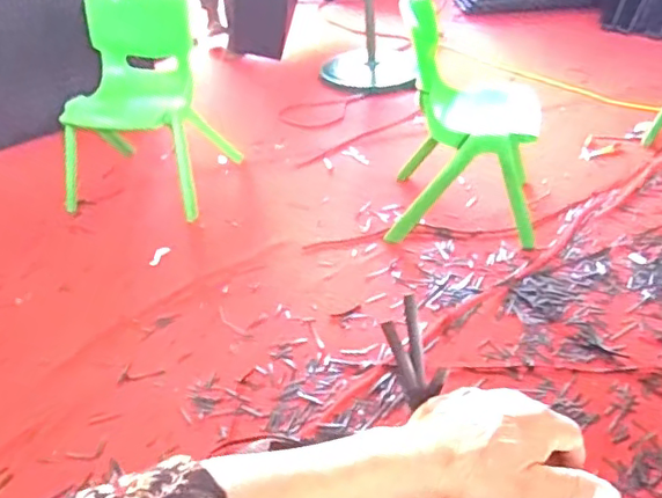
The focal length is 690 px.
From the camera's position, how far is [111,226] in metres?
1.96

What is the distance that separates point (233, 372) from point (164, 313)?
274mm

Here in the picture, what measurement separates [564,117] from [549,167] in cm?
36.4

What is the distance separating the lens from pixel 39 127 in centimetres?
253.7

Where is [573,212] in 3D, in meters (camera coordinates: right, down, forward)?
(0.684, -0.102, 1.908)

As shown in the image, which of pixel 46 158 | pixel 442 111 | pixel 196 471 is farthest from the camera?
pixel 46 158

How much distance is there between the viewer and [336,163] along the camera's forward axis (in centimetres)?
227.4

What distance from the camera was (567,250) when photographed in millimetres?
1750

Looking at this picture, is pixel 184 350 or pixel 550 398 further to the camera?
pixel 184 350

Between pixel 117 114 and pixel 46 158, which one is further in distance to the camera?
pixel 46 158

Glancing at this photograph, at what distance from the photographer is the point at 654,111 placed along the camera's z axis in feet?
8.18

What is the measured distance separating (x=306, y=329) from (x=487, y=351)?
1.314ft

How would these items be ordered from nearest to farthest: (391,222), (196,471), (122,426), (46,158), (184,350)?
(196,471) → (122,426) → (184,350) → (391,222) → (46,158)

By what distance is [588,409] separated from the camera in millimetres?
1290

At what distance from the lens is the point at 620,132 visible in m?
2.34

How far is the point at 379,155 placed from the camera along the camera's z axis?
2.27m

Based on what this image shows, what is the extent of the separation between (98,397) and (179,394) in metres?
0.17

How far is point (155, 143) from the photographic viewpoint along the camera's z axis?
237.9cm

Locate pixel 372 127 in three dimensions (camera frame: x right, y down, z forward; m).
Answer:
(0.149, -0.428, 2.477)

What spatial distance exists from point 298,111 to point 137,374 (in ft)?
4.65

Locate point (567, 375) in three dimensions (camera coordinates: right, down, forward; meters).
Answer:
(0.483, 0.258, 1.357)

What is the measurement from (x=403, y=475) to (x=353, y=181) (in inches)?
72.59
